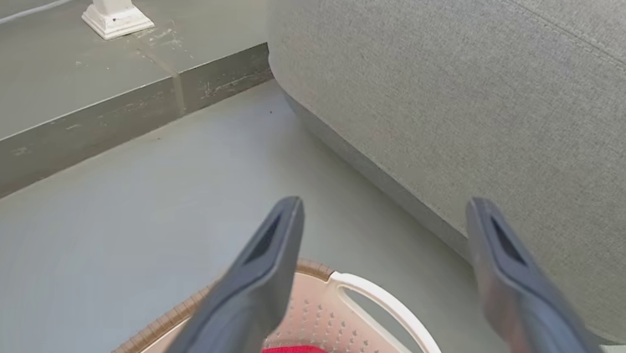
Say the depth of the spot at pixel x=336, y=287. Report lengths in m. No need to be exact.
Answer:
0.32 m.
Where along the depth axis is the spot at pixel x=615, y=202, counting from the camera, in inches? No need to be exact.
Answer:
11 in.
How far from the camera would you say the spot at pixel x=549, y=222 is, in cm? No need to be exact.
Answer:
31 cm.
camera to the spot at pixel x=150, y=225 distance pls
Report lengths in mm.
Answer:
503 mm.
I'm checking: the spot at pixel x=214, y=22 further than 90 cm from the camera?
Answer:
No.
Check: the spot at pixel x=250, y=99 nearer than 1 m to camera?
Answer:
Yes.
